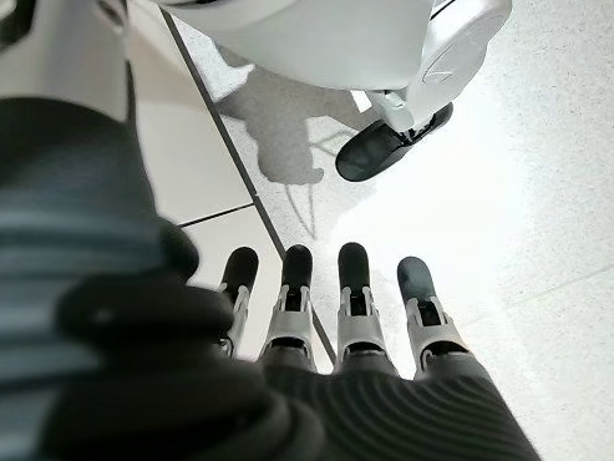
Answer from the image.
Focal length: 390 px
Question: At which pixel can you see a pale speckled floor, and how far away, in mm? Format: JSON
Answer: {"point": [612, 153], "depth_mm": 526}

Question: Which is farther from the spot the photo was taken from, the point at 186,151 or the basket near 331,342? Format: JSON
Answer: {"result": null}

